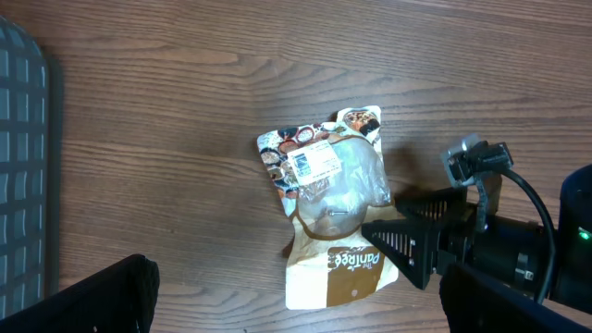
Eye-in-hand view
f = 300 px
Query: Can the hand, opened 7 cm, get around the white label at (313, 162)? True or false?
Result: true
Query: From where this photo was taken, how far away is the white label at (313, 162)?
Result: 0.316 m
